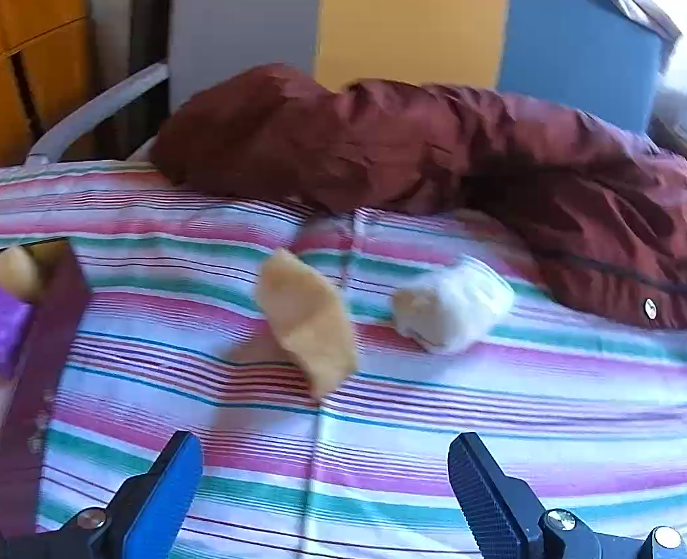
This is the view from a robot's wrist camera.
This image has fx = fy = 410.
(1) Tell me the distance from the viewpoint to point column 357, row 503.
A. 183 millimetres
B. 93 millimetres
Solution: A
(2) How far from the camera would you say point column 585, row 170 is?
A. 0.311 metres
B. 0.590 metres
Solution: A
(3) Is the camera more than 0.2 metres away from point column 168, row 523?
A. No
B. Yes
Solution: A
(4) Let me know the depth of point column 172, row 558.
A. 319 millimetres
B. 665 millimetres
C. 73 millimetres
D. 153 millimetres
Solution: D
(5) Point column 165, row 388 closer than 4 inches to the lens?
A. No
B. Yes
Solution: A
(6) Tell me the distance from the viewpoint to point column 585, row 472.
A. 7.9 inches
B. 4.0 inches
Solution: A
